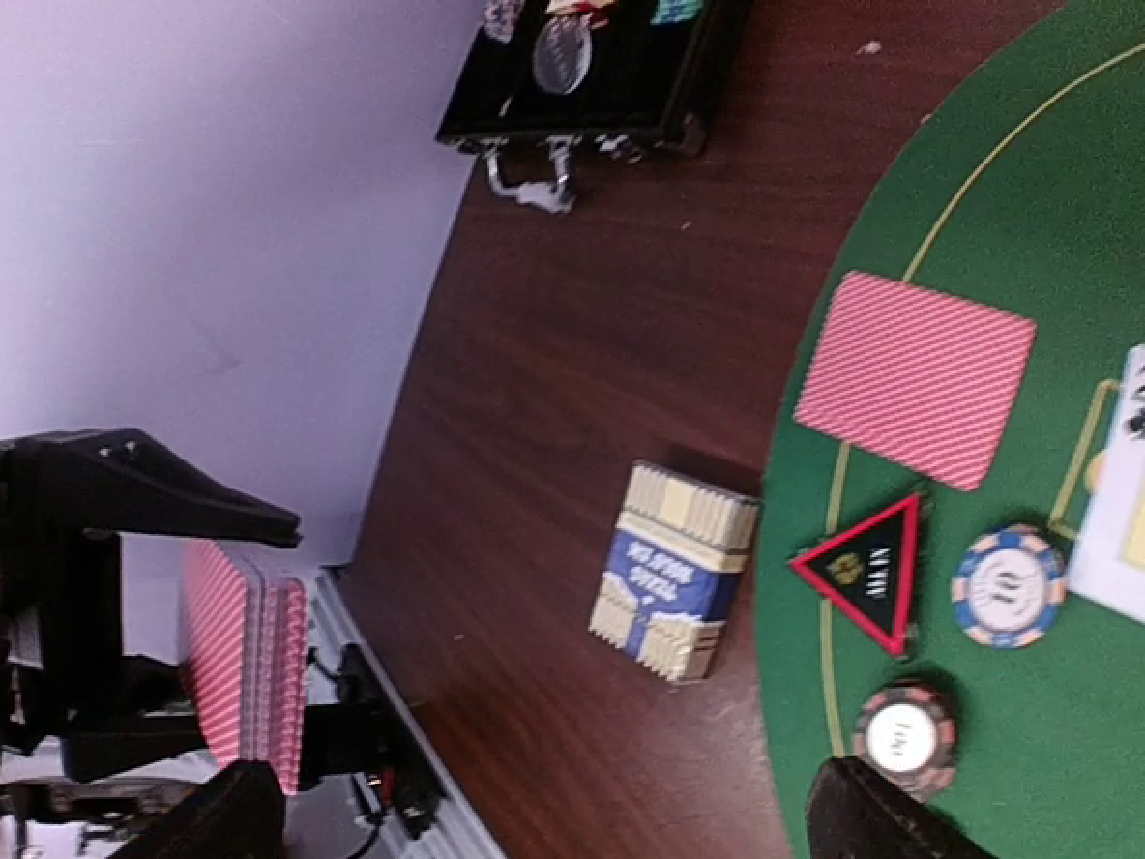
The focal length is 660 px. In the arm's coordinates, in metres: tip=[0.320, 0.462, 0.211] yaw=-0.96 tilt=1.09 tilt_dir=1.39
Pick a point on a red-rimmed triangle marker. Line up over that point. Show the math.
Red-rimmed triangle marker: pixel (863, 569)
Where the gripper would land: (959, 679)
Offset right in the picture ≈ -0.033 m
Offset up in the picture ≈ 0.046 m
Picture right, in the arm's axes = (cos(yaw), sin(yaw)) = (cos(-0.96), sin(-0.96)) = (0.574, -0.819)
Picture up, in the arm's axes = (-sin(yaw), cos(yaw)) = (0.819, 0.574)
Move = offset right · picture right + offset up · picture up = -0.033 · (0.574, -0.819) + 0.046 · (0.819, 0.574) = (0.019, 0.053) m
Goal = tip + move = (0.320, 0.462) + (0.019, 0.053) = (0.339, 0.515) m
Length of the move = √(0.019² + 0.053²) = 0.056 m
Already lined up (within 0.02 m)? 0.056 ≥ 0.02, so no
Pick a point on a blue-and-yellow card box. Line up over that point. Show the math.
Blue-and-yellow card box: pixel (683, 540)
Where the gripper would land: (959, 679)
Offset right in the picture ≈ -0.115 m
Offset up in the picture ≈ 0.069 m
Picture right, in the arm's axes = (cos(yaw), sin(yaw)) = (cos(-0.96), sin(-0.96)) = (0.574, -0.819)
Picture up, in the arm's axes = (-sin(yaw), cos(yaw)) = (0.819, 0.574)
Move = offset right · picture right + offset up · picture up = -0.115 · (0.574, -0.819) + 0.069 · (0.819, 0.574) = (-0.009, 0.134) m
Goal = tip + move = (0.320, 0.462) + (-0.009, 0.134) = (0.311, 0.596) m
Length of the move = √((-0.009)² + 0.134²) = 0.134 m
Already lined up (within 0.02 m)? 0.134 ≥ 0.02, so no
